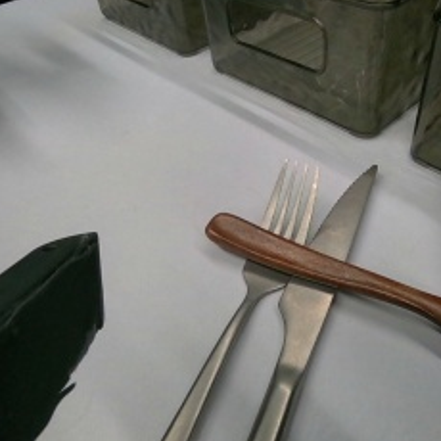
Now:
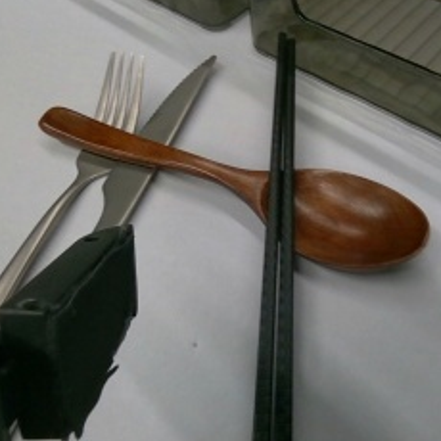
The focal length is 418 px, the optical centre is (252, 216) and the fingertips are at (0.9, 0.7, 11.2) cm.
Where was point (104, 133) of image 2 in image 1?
[278, 245]
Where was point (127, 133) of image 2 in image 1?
[303, 247]
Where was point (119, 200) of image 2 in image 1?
[302, 324]
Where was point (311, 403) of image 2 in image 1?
out of view
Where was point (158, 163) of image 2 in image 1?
[343, 285]
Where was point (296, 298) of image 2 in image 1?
out of view
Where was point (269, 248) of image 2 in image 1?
out of view
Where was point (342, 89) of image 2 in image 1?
out of view
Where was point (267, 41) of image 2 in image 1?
[426, 151]
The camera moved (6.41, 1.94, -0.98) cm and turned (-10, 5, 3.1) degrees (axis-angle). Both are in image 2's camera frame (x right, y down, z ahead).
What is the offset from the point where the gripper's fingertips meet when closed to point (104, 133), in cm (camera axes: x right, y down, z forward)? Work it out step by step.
Same point in image 1: (278, 245)
Lens distortion: small
Corrected for the turn = (278, 245) rotated by (10, -5, -3.1) degrees = (241, 171)
Parallax in x = 241 - 104 = 137 px
Pixels from centre = 241 - 252 = -11 px
Depth = (focal length * move right - pixels from centre * move ahead) / parallax = (418 * 6.41 - (-11) * (-0.98)) / 137 = (2679.38 - 10.78) / 137 = 2668.6 / 137 = 19.5 cm
Right of the camera = (x - centre x) * depth / focal length = (104 - 252) * 19.5 / 418 = -6.9 cm
Down from the camera = (y - centre y) * depth / focal length = (133 - 216) * 19.5 / 418 = -3.9 cm
Offset = (right, down, depth) - fingertips = (-6.9, -3.9, 19.5) - (0.9, 0.7, 11.2) = (-7.8, -4.6, 8.3) cm
Between the fingers? no
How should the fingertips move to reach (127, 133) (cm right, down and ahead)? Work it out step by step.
Same point in image 1: (303, 247)
Lens distortion: small
Corrected for the turn = (303, 247) rotated by (10, -5, -3.1) degrees = (266, 172)
Parallax in x = 266 - 127 = 139 px
Pixels from centre = 266 - 252 = 14 px
Depth = (focal length * move right - pixels from centre * move ahead) / parallax = (418 * 6.41 - 14 * (-0.98)) / 139 = (2679.38 - (-13.72)) / 139 = 2693.1 / 139 = 19.4 cm
Right of the camera = (x - centre x) * depth / focal length = (127 - 252) * 19.4 / 418 = -5.8 cm
Down from the camera = (y - centre y) * depth / focal length = (133 - 216) * 19.4 / 418 = -3.9 cm
Offset = (right, down, depth) - fingertips = (-5.8, -3.9, 19.4) - (0.9, 0.7, 11.2) = (-6.7, -4.6, 8.2) cm
Between the fingers? no
